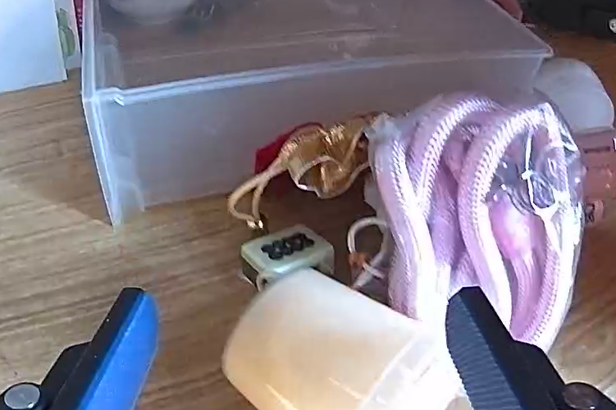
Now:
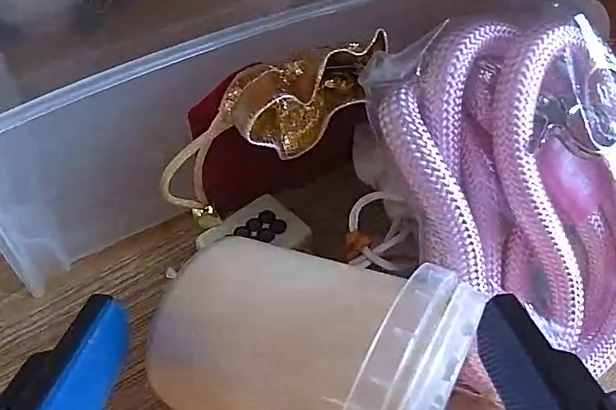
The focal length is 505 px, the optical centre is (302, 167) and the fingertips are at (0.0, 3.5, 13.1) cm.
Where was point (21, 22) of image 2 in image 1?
[134, 13]
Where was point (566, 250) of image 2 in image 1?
[501, 278]
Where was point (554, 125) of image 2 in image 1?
[507, 186]
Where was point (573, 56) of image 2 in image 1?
[534, 133]
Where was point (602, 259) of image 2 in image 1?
[528, 288]
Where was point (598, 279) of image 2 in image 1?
[523, 302]
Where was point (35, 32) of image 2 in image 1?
[144, 23]
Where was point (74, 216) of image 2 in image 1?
[158, 174]
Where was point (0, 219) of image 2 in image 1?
[108, 161]
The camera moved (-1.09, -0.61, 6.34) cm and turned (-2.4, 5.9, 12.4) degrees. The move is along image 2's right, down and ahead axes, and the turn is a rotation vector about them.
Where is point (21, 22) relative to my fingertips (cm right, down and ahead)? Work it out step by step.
In image 1: (134, 13)
Lens distortion: too large to triangulate
Depth ≈ 26.1 cm
Right of the camera ≈ -16.9 cm
Down from the camera ≈ -8.7 cm
Offset = (right, down, depth) - fingertips = (-16.9, -8.7, 26.1) - (0.0, 3.5, 13.1) = (-16.9, -12.2, 13.0) cm
Between the fingers? no
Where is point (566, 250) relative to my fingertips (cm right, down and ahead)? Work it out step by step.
In image 1: (501, 278)
Lens distortion: too large to triangulate
Depth ≈ 12.0 cm
Right of the camera ≈ 7.0 cm
Down from the camera ≈ 2.2 cm
Offset = (right, down, depth) - fingertips = (7.0, 2.2, 12.0) - (0.0, 3.5, 13.1) = (7.0, -1.3, -1.1) cm
Between the fingers? no
